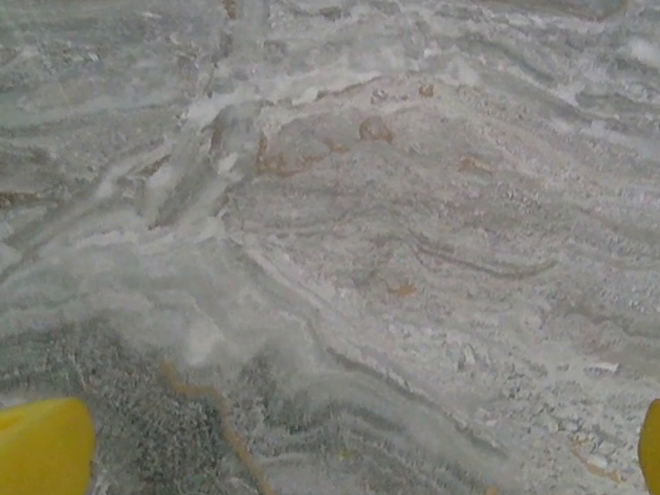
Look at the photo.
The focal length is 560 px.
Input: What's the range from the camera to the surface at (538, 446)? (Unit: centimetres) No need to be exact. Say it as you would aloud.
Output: Sixteen centimetres.
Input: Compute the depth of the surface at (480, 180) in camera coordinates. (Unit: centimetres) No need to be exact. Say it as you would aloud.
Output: Twenty-one centimetres.
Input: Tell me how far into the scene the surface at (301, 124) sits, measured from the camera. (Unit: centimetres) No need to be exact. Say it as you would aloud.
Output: Twenty-three centimetres.
